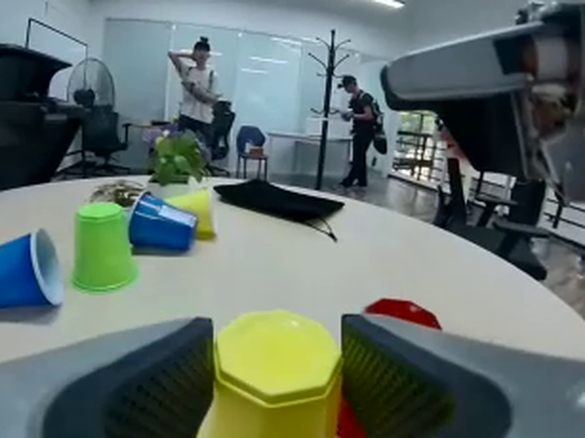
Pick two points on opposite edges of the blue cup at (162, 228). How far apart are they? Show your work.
Physical span ≈ 5.9 cm
Edge pixels: (160, 249), (165, 203)
Span in the image = √((165 - 160)² + (249 - 203)²) = 46 px
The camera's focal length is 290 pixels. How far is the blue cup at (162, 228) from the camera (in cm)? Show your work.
Distance = focal length · physical span / span in the image = 290 · 5.9 / 46 = 37.2 cm
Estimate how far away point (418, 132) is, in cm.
493.5
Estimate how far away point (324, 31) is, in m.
4.58
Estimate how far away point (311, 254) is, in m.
0.40
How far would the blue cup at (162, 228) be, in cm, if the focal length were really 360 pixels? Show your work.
Distance = focal length · physical span / span in the image = 360 · 5.9 / 46 = 46.2 cm
